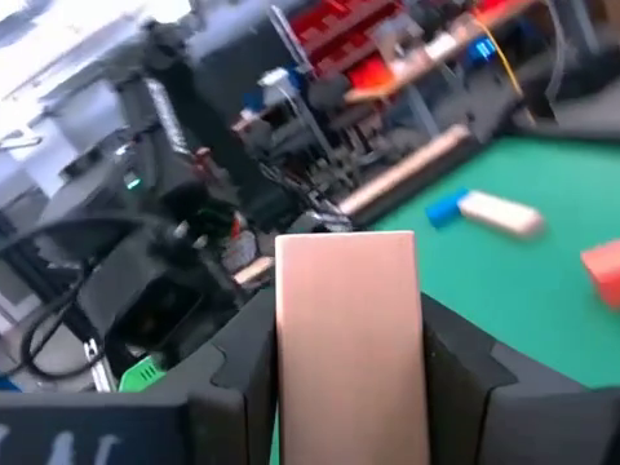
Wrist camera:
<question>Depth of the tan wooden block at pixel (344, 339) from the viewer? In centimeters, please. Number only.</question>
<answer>8</answer>
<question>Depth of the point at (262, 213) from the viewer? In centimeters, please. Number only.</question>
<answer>63</answer>
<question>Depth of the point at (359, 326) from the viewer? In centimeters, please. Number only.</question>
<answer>8</answer>
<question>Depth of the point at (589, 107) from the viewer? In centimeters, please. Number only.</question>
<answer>265</answer>
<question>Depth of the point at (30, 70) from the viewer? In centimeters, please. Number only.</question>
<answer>375</answer>
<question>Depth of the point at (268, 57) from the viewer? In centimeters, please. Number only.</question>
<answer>435</answer>
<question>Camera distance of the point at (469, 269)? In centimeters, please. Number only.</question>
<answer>45</answer>
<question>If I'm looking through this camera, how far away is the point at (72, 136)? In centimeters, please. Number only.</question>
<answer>426</answer>
